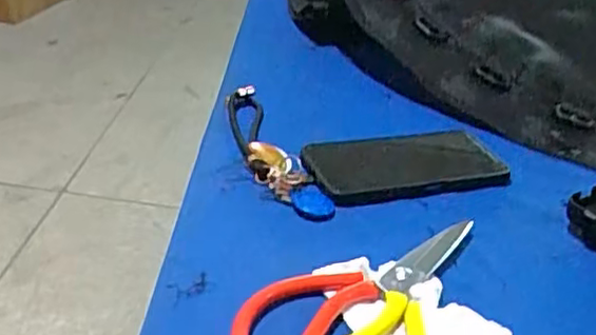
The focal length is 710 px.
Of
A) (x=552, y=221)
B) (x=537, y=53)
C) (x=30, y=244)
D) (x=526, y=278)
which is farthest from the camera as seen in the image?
(x=30, y=244)

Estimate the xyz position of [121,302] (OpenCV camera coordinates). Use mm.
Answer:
(-370, 285, 1484)

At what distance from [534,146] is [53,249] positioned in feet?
4.241

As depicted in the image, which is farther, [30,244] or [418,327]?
[30,244]

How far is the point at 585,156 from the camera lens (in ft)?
2.195

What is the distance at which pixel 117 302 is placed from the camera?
1487 mm

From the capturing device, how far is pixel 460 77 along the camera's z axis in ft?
2.385

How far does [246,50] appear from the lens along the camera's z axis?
91.5 cm

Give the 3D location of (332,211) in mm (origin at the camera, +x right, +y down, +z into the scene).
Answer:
(26, 33, 530)

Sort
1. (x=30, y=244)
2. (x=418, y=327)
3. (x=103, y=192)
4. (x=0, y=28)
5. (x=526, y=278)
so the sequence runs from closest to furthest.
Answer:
(x=418, y=327) → (x=526, y=278) → (x=30, y=244) → (x=103, y=192) → (x=0, y=28)

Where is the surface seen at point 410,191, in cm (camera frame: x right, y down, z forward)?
(9.0, 1.9, 56.6)

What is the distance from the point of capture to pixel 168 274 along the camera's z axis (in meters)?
0.453

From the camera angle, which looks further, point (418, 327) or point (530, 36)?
point (530, 36)

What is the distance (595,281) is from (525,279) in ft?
0.177

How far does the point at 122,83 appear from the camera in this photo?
2420 millimetres

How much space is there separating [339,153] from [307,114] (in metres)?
0.201

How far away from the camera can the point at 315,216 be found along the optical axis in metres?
0.522

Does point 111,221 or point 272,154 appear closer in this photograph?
point 272,154

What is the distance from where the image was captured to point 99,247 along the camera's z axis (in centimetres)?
167.6

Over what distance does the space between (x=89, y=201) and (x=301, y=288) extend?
4.906 feet

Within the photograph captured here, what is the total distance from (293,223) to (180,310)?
0.116 m

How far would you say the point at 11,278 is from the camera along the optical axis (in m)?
1.532

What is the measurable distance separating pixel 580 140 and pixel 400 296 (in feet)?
1.122
